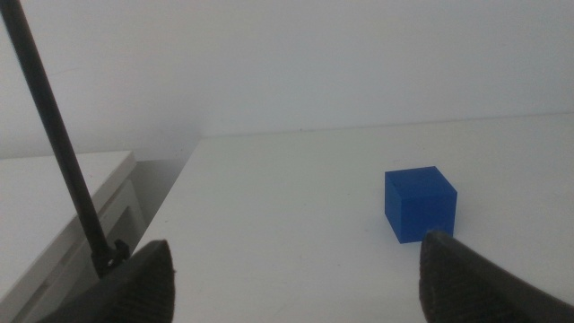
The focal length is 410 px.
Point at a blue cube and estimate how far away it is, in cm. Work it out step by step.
Position in the image: (421, 204)
Endpoints: (385, 208), (455, 200)
Size in the image = √((455 − 385)² + (208 − 200)²) = 70 px
Actual size ≈ 6.8 cm
Distance from the camera = focal length × actual size / size in the image = 410 × 6.8 / 70 = 39.8 cm
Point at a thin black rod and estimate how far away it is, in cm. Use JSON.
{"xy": [58, 144], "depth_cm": 43.1}
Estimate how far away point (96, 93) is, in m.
0.641
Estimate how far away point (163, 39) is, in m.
0.592
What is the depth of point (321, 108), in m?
0.629
